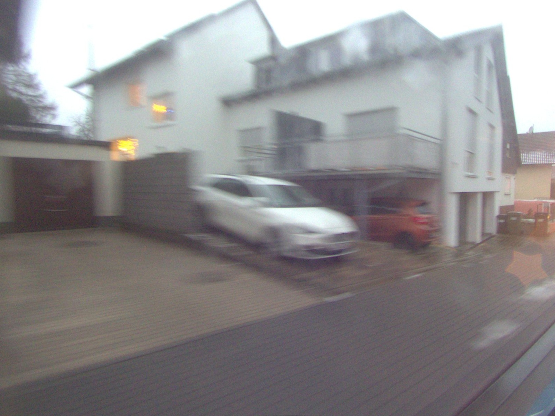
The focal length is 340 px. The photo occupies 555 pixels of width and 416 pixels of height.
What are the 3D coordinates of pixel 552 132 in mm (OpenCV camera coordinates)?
(35678, -9456, 43111)

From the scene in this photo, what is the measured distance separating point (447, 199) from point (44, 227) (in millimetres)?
12442

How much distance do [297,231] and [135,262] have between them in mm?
3181

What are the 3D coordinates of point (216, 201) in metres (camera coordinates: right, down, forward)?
(-1.46, -0.15, 8.33)

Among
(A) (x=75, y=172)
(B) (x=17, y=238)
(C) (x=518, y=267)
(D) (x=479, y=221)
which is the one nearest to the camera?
(C) (x=518, y=267)

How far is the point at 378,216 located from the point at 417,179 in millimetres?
2534

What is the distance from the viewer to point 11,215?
1028 centimetres

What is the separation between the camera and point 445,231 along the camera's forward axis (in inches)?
416

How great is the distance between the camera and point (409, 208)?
9263mm

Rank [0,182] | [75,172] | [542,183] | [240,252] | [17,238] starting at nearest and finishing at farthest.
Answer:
1. [240,252]
2. [17,238]
3. [0,182]
4. [75,172]
5. [542,183]

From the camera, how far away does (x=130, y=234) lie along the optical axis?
10.1m

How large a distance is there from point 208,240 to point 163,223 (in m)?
2.52

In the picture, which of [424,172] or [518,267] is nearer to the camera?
[518,267]

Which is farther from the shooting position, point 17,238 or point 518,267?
point 17,238

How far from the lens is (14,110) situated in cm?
3528

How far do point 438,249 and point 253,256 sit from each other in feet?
19.0

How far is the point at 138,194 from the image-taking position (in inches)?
425

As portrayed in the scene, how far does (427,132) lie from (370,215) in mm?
3459

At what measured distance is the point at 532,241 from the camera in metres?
13.0

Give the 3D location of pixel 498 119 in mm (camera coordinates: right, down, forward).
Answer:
(10128, -3880, 15311)

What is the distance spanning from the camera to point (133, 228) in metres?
10.8

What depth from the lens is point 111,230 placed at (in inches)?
430
